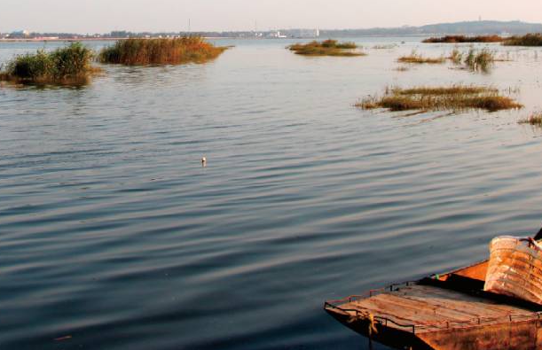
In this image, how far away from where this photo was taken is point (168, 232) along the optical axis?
40.4 feet

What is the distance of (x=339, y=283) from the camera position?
10.0m

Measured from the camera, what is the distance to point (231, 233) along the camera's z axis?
1229 centimetres

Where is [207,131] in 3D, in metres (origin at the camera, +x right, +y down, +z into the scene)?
(-2.17, -1.47, 24.28)

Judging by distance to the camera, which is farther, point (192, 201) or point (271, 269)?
point (192, 201)

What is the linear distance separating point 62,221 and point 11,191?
2.88 m

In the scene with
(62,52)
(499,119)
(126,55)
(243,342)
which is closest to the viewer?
(243,342)

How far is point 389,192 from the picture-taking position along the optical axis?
50.8 feet

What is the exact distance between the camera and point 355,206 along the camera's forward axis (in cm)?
1431

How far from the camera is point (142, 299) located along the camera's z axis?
927 centimetres

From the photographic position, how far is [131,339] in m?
8.07

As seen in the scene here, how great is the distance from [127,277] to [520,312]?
206 inches

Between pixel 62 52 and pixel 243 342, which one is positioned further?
pixel 62 52

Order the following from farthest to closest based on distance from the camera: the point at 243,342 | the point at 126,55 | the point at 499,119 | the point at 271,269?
1. the point at 126,55
2. the point at 499,119
3. the point at 271,269
4. the point at 243,342

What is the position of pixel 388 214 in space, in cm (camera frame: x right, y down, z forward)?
(216, 71, 1369)

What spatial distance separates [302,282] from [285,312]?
1.16 metres

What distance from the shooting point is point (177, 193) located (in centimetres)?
1516

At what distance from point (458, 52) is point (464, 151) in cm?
5910

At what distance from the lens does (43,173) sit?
17.2 m

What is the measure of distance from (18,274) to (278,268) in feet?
12.0

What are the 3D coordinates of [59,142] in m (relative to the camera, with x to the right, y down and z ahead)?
(-6.47, -1.00, 21.78)

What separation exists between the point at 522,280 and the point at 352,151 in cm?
1319

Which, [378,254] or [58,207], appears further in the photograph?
[58,207]
